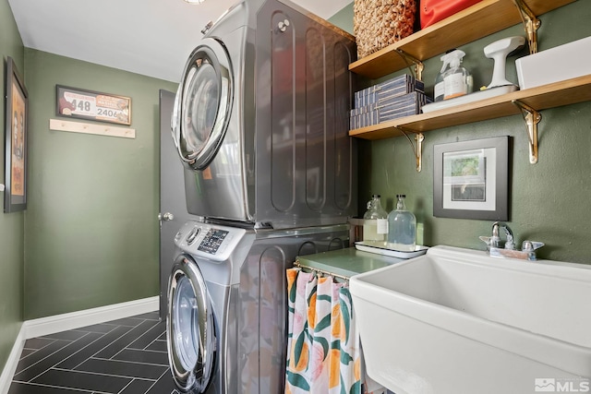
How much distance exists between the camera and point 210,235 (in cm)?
144

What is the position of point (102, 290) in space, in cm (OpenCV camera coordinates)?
(-193, 93, 292)

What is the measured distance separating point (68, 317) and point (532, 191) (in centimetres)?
363

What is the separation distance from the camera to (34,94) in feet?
8.57

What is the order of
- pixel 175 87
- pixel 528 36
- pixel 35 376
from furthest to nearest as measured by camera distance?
pixel 175 87
pixel 35 376
pixel 528 36

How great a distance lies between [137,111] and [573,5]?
3.41m

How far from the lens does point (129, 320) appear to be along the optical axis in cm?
294

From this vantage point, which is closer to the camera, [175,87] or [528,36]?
[528,36]

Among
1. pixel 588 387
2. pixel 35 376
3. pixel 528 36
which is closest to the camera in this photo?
pixel 588 387

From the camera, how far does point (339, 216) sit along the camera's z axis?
1.71 metres

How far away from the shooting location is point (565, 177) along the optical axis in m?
1.12

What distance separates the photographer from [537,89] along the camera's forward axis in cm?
99

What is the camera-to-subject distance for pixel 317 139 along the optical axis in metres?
1.57

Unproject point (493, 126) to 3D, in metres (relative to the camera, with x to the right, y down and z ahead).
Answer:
(0.88, -0.31, 1.30)

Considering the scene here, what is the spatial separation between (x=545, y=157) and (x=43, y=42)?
3603 millimetres

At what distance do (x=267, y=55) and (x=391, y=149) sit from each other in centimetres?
86

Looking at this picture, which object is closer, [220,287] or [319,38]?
[220,287]

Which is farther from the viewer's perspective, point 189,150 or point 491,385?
point 189,150

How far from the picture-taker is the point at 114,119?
298 cm

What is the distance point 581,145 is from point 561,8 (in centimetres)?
53

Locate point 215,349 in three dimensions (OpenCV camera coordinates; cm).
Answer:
(-34, 65, 125)

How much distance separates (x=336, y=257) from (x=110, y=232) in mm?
2593

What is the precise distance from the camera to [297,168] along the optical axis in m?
1.50
